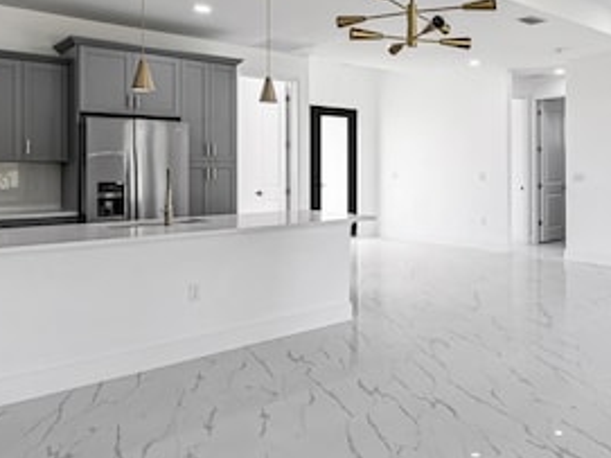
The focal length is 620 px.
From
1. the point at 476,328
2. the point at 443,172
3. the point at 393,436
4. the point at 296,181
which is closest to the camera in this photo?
the point at 393,436

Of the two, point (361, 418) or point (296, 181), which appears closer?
point (361, 418)

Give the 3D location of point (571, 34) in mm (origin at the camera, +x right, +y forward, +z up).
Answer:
(2832, 5992, 2068)

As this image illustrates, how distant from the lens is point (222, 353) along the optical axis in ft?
14.8

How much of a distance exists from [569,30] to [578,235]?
290cm

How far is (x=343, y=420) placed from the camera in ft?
10.5

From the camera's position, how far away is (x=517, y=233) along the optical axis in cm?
919

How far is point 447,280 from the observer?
22.0 feet

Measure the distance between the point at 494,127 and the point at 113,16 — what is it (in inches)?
211

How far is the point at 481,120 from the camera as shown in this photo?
910 centimetres

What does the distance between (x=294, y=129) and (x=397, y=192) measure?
322 cm

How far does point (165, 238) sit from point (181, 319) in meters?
0.57

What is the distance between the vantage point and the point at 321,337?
15.5 feet

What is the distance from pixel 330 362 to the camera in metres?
4.13

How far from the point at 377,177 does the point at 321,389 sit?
765 centimetres

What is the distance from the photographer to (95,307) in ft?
13.4

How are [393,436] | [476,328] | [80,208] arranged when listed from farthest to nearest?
1. [80,208]
2. [476,328]
3. [393,436]

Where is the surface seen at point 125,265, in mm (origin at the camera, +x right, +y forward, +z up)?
(-1054, 4189, -194)

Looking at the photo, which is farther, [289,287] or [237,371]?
[289,287]

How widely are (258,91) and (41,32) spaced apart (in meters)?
2.75

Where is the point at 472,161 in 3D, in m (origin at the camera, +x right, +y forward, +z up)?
(2.65, 9.33, 1.07)

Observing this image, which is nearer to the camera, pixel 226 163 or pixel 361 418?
pixel 361 418

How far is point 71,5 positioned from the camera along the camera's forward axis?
6.01m
